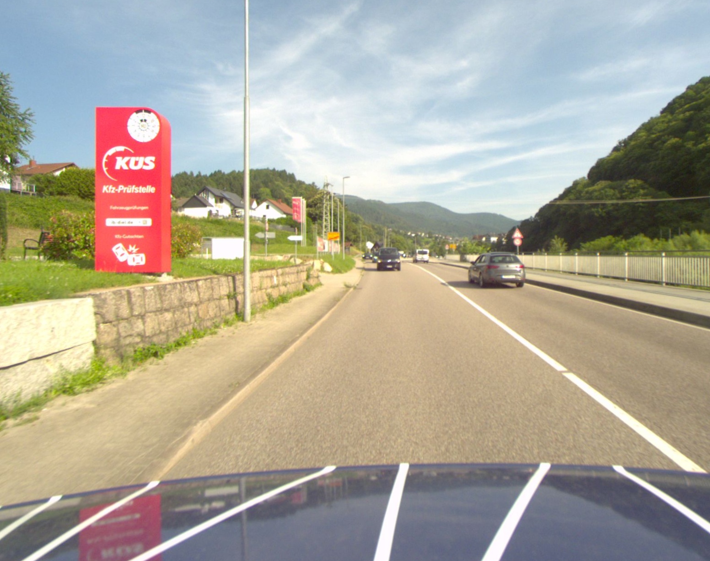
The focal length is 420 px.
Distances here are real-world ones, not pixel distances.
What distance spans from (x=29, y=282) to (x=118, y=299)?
1.60 meters

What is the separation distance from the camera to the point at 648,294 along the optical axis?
11.7 meters

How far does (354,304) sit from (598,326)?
24.5 feet

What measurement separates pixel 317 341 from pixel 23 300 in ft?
14.1

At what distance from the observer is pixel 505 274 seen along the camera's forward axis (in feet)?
47.1

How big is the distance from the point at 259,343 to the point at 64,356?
314cm

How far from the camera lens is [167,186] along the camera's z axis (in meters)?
8.23

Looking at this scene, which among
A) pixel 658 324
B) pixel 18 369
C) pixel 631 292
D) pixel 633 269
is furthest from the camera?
pixel 633 269

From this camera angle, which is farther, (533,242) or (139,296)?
(533,242)

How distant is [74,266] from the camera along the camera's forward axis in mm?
10000

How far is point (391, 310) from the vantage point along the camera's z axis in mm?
11792

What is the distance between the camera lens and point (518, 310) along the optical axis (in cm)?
1086

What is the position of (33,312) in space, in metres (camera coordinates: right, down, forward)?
(-3.51, 0.34, 5.17)

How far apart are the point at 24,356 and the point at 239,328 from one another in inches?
176

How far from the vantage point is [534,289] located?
1459 cm

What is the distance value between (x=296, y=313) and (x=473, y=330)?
15.6ft

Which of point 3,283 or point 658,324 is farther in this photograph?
point 658,324

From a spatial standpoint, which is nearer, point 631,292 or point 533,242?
point 631,292

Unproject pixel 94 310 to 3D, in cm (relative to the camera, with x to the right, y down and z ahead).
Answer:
(-301, 33, 539)

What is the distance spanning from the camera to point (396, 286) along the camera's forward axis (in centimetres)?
1960

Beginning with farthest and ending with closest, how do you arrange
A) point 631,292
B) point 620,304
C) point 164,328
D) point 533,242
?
point 533,242, point 631,292, point 620,304, point 164,328

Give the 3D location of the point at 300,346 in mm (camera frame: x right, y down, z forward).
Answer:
(-864, 1122, 7491)

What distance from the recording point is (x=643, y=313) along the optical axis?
9.25 meters
